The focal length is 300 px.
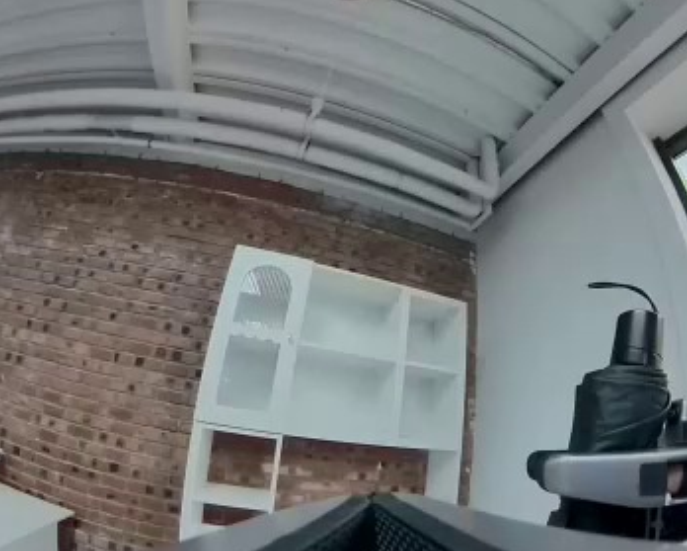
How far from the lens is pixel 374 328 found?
1.290 m

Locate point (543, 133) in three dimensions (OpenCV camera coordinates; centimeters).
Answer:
(90.7, -70.1, 120.1)

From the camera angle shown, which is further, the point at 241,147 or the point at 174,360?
the point at 241,147

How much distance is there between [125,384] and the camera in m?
1.024

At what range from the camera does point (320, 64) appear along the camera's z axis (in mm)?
1332

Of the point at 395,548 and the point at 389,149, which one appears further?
the point at 389,149

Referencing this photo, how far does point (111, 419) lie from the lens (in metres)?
0.948

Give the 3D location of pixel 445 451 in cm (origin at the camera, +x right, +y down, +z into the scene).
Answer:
(40.8, 69.1, 100.4)

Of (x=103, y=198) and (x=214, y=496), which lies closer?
(x=214, y=496)

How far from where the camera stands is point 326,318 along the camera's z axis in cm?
125.7

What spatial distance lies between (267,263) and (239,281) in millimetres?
117

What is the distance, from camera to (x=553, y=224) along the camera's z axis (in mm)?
1199

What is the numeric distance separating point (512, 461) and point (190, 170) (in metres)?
2.135

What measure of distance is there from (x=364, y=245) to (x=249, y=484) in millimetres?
1242

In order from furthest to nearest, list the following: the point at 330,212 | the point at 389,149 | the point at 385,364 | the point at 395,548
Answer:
the point at 330,212, the point at 389,149, the point at 385,364, the point at 395,548

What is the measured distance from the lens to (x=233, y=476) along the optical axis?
3.182 feet

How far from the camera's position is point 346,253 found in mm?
1514

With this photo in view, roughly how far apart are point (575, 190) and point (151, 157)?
2112 mm

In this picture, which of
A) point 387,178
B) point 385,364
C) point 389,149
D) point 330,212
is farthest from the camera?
point 330,212

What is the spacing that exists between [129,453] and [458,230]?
2.022 meters

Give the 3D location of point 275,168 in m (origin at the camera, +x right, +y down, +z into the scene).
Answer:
(-0.339, -0.540, 1.486)

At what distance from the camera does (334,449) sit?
110.6cm

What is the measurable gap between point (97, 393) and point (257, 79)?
1.644 metres
